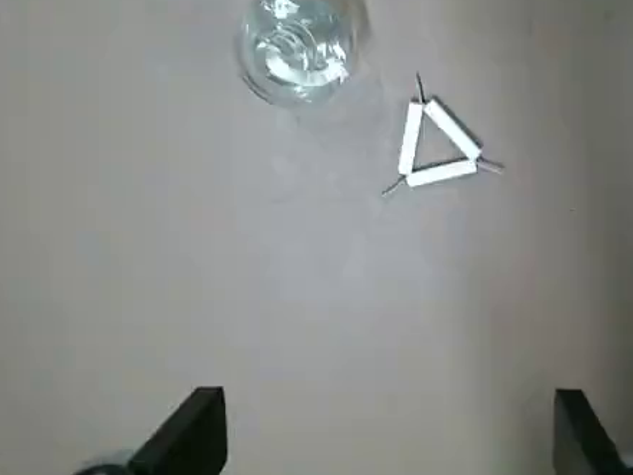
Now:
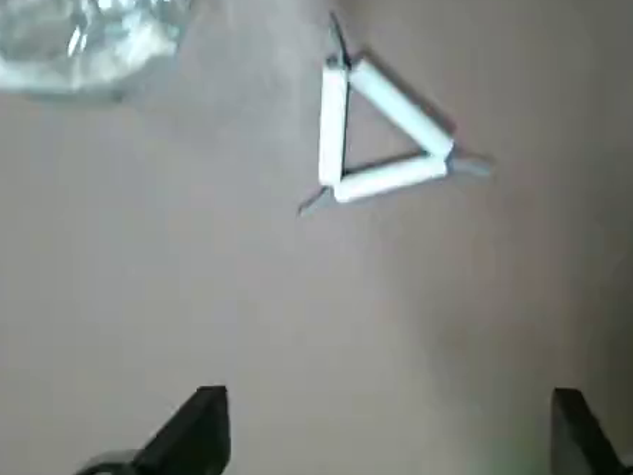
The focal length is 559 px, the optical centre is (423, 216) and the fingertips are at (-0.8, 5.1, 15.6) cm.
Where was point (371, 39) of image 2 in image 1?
[437, 91]
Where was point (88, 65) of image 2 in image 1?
[312, 76]
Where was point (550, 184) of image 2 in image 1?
[540, 183]
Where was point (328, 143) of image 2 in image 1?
[407, 148]
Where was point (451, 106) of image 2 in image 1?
[481, 132]
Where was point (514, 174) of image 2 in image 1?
[519, 174]
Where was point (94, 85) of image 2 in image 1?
[313, 86]
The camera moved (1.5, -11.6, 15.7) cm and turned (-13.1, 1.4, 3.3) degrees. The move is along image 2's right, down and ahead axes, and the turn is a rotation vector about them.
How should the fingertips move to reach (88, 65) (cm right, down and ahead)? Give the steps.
Match in image 1: (312, 76)
Lens distortion: small
Corrected for the turn = (312, 76) rotated by (13.1, -1.4, -3.3) degrees = (275, -64)
Parallax in x = 275 - 88 = 187 px
Pixels from centre = 275 - 423 = -148 px
Depth = (focal length × move right - pixels from centre × move ahead) / parallax = (559 × 1.5 - (-148) × 15.7) / 187 = (838.5 - (-2323.6)) / 187 = 3162.1 / 187 = 16.9 cm
Right of the camera = (x - centre x) × depth / focal length = (88 - 423) × 16.9 / 559 = -10.1 cm
Down from the camera = (y - centre y) × depth / focal length = (65 - 216) × 16.9 / 559 = -4.6 cm
Offset = (right, down, depth) - fingertips = (-10.1, -4.6, 16.9) - (-0.8, 5.1, 15.6) = (-9.3, -9.7, 1.3) cm
If I closed now, would that point be between the fingertips? no
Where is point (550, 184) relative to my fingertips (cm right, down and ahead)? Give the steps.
Match in image 1: (540, 183)
Lens distortion: small
Corrected for the turn = (540, 183) rotated by (13.1, -1.4, -3.3) degrees = (524, 45)
Parallax in y = 45 - 184 = -139 px
Pixels from centre = 45 - 216 = -171 px
Depth = (focal length × move down - pixels from centre × move ahead) / parallax = (559 × (-11.6) - (-171) × 15.7) / (-139) = (-6484.4 - (-2684.7)) / (-139) = -3799.7 / (-139) = 27.3 cm
Right of the camera = (x - centre x) × depth / focal length = (550 - 423) × 27.3 / 559 = 6.2 cm
Down from the camera = (y - centre y) × depth / focal length = (184 - 216) × 27.3 / 559 = -1.6 cm
Offset = (right, down, depth) - fingertips = (6.2, -1.6, 27.3) - (-0.8, 5.1, 15.6) = (7.0, -6.7, 11.7) cm
If I closed now, would that point be between the fingertips? no
